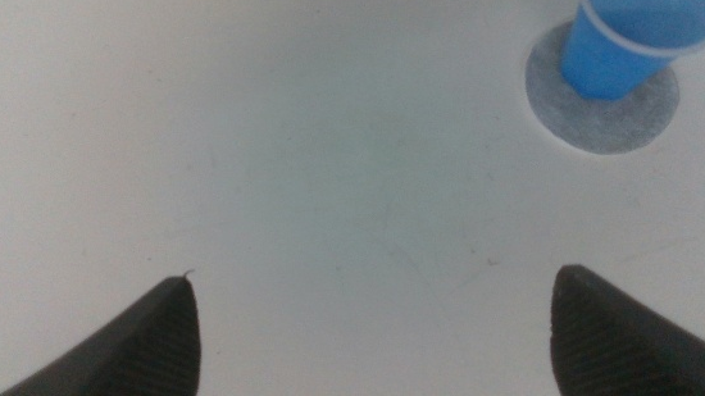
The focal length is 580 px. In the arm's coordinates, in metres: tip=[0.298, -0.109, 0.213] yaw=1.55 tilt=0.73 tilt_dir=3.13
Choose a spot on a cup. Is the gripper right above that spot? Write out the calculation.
Cup: pixel (640, 13)
Where the gripper would land: (377, 348)
Gap right in the image: about 0.145 m
Gap up in the image: about 0.160 m
Image right, in the arm's axes = (cos(yaw), sin(yaw)) = (cos(1.55), sin(1.55)) = (0.021, 1.000)
Image up, in the arm's axes = (-sin(yaw), cos(yaw)) = (-1.000, 0.021)
Move = gap right * image right + gap up * image up = 0.145 * (0.021, 1.000) + 0.160 * (-1.000, 0.021) = (-0.157, 0.148) m
Goal = tip + move = (0.298, -0.109) + (-0.157, 0.148) = (0.141, 0.039) m
Length of the move = sqrt((-0.157)^2 + 0.148^2) = 0.216 m
Lined up (within 0.02 m)? 0.216 >= 0.02, so no
